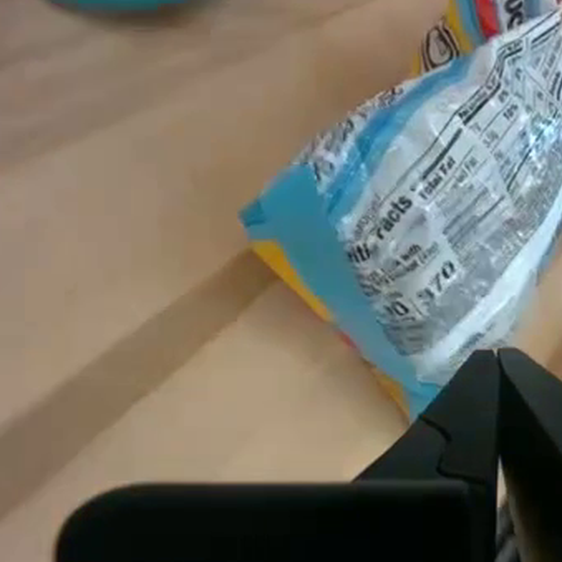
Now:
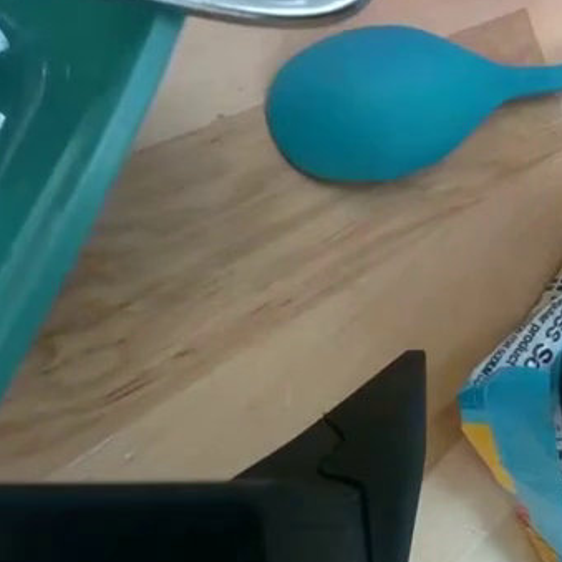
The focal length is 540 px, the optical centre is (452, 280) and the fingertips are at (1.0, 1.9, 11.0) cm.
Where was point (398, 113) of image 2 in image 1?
out of view
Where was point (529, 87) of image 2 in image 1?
out of view
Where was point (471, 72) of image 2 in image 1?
out of view
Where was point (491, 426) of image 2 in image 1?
[279, 241]
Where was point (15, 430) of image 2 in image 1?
out of view
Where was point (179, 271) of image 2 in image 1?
out of view
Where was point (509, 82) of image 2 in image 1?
out of view
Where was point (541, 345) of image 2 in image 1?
[321, 158]
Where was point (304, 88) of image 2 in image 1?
out of view
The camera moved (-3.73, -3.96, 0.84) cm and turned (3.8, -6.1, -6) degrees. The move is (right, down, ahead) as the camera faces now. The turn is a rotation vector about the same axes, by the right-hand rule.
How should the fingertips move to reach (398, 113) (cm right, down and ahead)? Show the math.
Match in image 1: out of view, so can't triangulate
Depth by eye ≈ 12.9 cm
Right of the camera = (x - centre x) × depth / focal length = (398 - 452) × 12.9 / 540 = -1.3 cm
Down from the camera = (y - centre y) × depth / focal length = (113 - 280) × 12.9 / 540 = -4.0 cm
From the fingertips = (right, down, depth) - fingertips = (-1.3, -4.0, 12.9) - (1.0, 1.9, 11.0) = (-2.3, -5.9, 1.9) cm
Between the fingers? no
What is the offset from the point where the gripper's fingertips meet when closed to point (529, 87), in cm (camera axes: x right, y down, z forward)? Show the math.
Match in image 1: out of view, so can't triangulate
Depth by eye ≈ 15.8 cm
Right of the camera = (x - centre x) × depth / focal length = (529 - 452) × 15.8 / 540 = 2.3 cm
Down from the camera = (y - centre y) × depth / focal length = (87 - 280) × 15.8 / 540 = -5.6 cm
From the fingertips = (right, down, depth) - fingertips = (2.3, -5.6, 15.8) - (1.0, 1.9, 11.0) = (1.3, -7.5, 4.8) cm
Between the fingers? no
